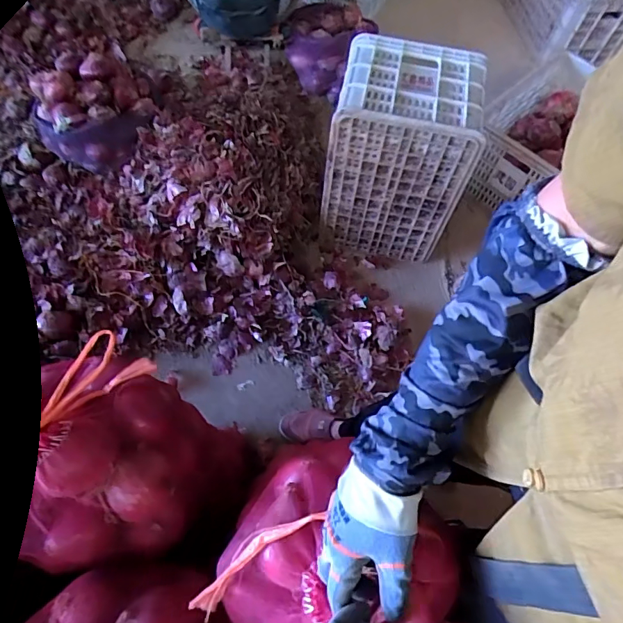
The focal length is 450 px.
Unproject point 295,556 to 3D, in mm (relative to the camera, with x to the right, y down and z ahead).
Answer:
(-17, 262, 481)

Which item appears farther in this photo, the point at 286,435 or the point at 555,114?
the point at 555,114

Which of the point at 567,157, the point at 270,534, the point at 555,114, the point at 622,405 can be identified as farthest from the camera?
the point at 555,114

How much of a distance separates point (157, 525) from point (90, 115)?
127.4 centimetres

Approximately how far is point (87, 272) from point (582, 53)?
7.040ft

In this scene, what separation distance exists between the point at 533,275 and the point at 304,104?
5.817 feet

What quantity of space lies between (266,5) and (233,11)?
14.2 cm

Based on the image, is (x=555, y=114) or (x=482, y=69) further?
(x=555, y=114)

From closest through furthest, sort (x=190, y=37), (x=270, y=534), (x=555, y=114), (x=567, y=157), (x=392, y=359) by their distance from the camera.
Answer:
1. (x=567, y=157)
2. (x=270, y=534)
3. (x=392, y=359)
4. (x=555, y=114)
5. (x=190, y=37)

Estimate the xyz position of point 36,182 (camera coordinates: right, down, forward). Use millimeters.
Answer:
(-938, -440, 1533)

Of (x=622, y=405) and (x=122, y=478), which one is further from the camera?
(x=122, y=478)

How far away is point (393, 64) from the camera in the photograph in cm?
110.9

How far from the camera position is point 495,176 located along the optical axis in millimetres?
1494

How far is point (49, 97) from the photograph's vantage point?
4.490ft

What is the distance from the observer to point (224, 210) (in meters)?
1.282

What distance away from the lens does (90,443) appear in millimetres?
521

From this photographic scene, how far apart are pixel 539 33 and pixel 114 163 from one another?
1.833 metres

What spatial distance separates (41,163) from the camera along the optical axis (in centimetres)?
156.9

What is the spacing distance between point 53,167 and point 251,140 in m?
0.740

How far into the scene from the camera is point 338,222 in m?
1.388

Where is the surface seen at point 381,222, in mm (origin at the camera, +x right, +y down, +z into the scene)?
(209, -265, 1343)

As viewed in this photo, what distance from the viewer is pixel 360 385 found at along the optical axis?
1266 mm

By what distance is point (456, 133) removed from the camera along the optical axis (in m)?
1.014
